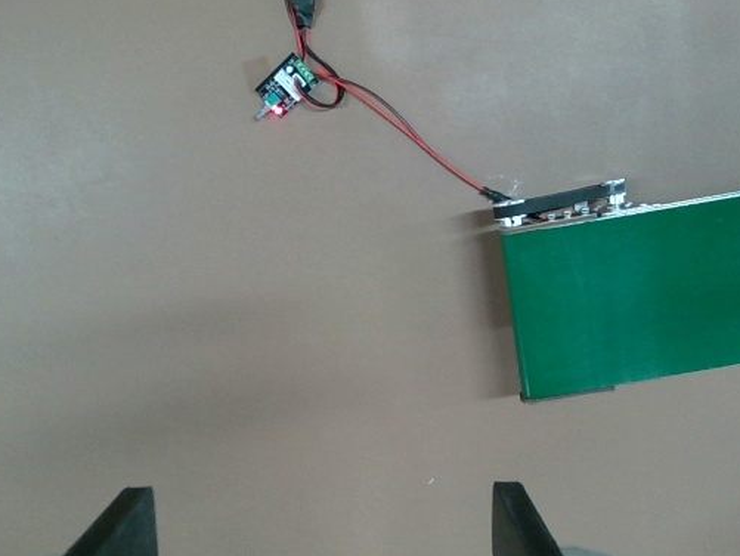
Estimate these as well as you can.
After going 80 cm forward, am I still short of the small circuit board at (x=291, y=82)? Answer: No
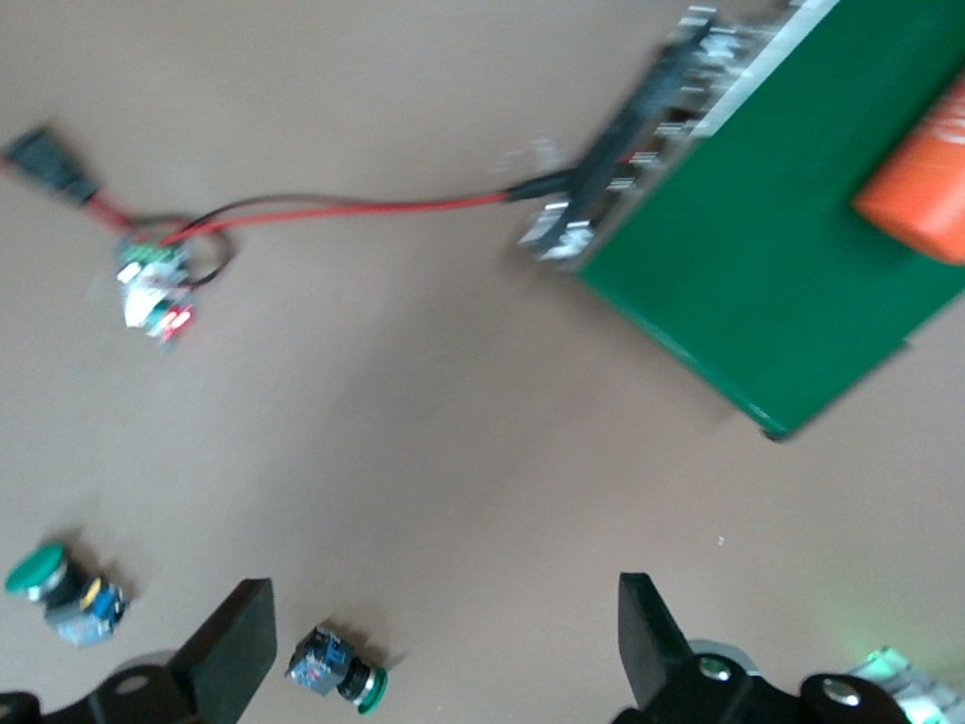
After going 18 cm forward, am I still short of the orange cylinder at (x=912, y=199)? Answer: No
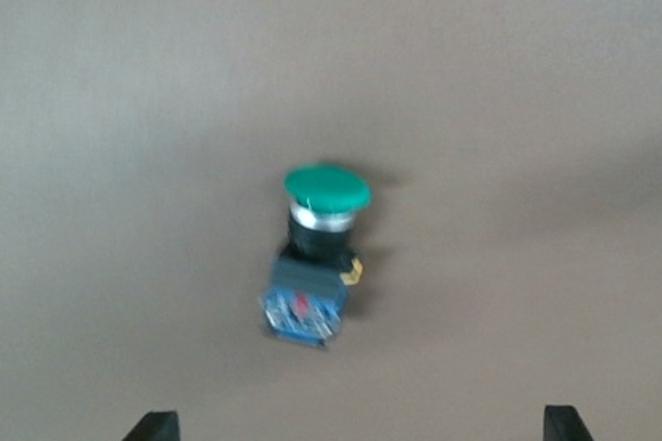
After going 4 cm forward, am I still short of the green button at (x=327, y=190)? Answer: Yes
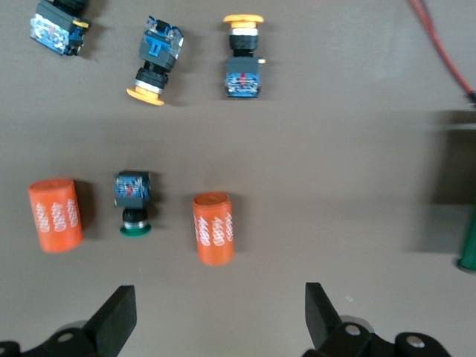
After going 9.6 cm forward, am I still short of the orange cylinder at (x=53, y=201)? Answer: Yes
